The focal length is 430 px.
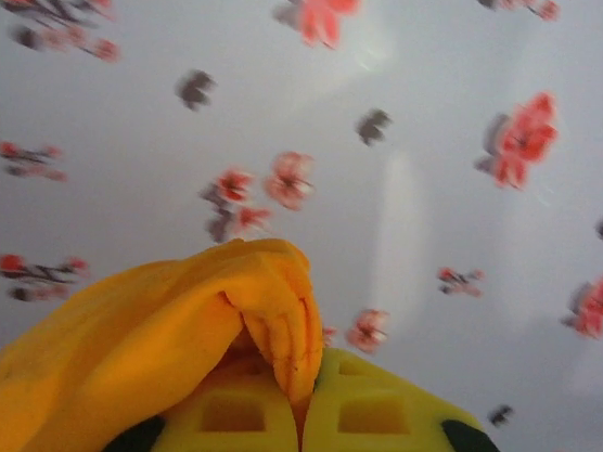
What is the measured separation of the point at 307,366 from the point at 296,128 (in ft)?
1.407

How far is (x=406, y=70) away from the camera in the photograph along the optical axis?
473 millimetres

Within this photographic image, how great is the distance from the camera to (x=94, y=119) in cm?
45.1

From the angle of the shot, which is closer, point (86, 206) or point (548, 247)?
point (86, 206)

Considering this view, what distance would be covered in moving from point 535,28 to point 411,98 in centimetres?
15.9

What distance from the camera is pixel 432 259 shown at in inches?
22.06

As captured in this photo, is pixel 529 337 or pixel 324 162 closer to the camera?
pixel 324 162

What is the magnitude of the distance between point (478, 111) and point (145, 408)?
1.699ft

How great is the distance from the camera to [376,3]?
1.464 feet

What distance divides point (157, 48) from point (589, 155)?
530 mm

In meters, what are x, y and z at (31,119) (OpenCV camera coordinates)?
(-0.287, -0.113, 0.443)

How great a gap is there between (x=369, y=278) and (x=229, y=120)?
0.266 metres

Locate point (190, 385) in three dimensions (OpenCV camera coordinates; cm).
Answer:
(-1.8, 2.6, 7.0)

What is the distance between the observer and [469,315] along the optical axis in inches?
23.56

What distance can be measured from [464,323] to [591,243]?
20.1 centimetres

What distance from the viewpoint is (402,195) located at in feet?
1.719

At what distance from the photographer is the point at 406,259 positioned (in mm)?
556

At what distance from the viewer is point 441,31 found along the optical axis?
18.25 inches

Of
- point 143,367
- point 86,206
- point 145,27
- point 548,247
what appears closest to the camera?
point 143,367

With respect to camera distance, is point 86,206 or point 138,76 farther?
point 86,206

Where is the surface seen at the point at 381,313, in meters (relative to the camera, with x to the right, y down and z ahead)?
(0.108, 0.119, 0.582)

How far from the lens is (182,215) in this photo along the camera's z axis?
50.1 centimetres

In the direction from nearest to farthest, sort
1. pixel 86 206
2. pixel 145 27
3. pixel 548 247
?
pixel 145 27, pixel 86 206, pixel 548 247
